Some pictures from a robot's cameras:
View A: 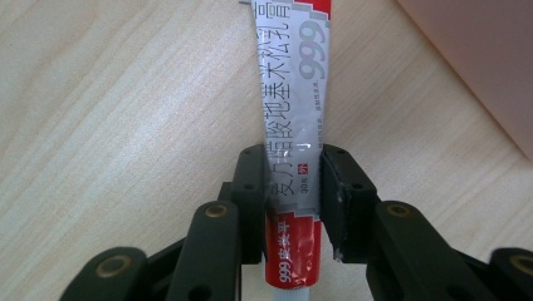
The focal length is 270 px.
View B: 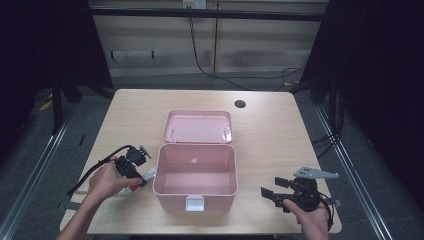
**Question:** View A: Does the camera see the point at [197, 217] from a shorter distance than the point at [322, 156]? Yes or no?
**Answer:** Yes

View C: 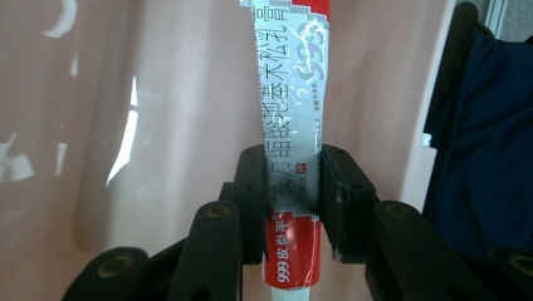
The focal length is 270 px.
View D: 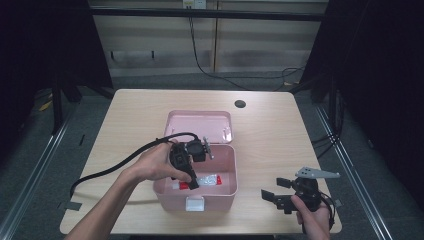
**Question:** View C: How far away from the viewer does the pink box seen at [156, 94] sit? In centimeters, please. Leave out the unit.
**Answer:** 19

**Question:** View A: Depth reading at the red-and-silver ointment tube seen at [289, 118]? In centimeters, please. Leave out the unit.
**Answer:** 9

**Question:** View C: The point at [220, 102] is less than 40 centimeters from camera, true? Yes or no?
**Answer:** Yes

